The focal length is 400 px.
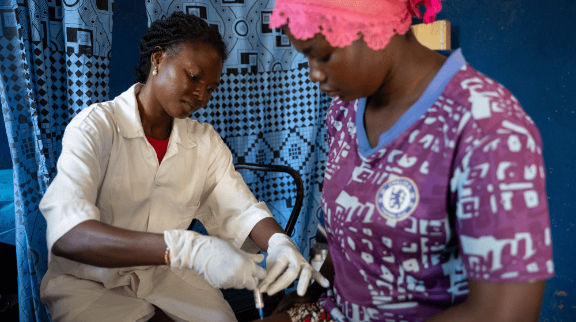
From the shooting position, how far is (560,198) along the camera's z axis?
1888 mm

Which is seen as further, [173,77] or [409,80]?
[173,77]

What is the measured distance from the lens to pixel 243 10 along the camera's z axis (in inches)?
75.6

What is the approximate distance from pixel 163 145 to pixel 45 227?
24.4 inches

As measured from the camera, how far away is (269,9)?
1.98 m

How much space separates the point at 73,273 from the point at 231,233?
18.6 inches

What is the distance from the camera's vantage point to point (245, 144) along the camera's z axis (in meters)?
2.04

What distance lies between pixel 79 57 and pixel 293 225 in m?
1.04

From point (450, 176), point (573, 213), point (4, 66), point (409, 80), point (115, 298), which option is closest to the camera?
point (450, 176)

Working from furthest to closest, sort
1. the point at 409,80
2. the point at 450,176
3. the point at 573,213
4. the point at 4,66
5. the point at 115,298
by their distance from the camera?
the point at 573,213, the point at 4,66, the point at 115,298, the point at 409,80, the point at 450,176

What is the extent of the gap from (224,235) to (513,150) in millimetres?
970

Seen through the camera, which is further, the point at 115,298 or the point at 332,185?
the point at 115,298

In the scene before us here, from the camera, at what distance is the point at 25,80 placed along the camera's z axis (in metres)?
1.41

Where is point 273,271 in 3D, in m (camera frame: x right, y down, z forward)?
(-0.04, 0.28, 1.01)

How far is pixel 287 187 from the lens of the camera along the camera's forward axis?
2154 mm

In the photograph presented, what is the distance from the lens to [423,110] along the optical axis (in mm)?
737

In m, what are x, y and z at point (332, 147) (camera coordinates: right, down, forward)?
(0.11, -0.03, 1.00)

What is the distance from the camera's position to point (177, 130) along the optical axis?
1.33 metres

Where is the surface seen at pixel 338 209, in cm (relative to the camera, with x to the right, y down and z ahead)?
(11, 10, 84)

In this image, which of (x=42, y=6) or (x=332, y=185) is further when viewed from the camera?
(x=42, y=6)

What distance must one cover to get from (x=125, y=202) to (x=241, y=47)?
105cm

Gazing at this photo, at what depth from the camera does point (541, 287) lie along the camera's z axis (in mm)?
601

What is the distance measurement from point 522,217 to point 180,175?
99 cm
